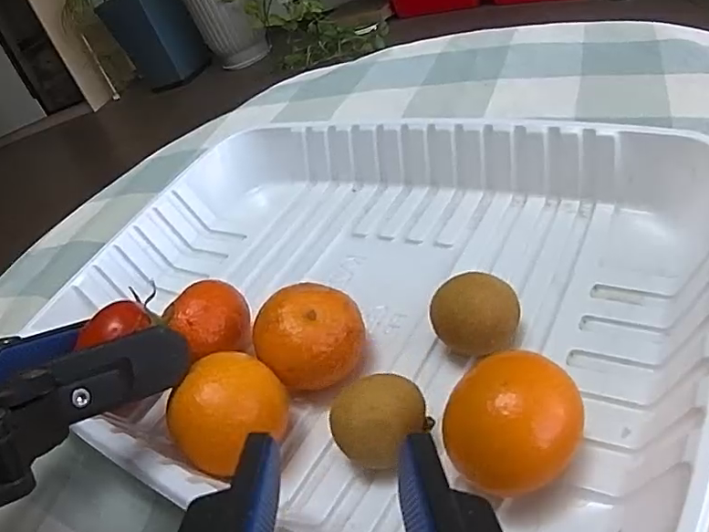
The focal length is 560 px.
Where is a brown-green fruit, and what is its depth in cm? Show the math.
Position in the image: (379, 421)
Edge pixels: (346, 456), (407, 379)
Span in the image = √((407 - 346)² + (456 - 379)²) = 98 px
Actual span ≈ 2.8 cm
Distance from the camera = focal length · actual span / span in the image = 560 · 2.8 / 98 = 16.0 cm
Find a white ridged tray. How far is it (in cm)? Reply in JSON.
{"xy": [652, 241], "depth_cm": 18.9}
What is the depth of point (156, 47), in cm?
224.9
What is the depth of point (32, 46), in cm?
262.5
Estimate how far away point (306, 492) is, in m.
0.168
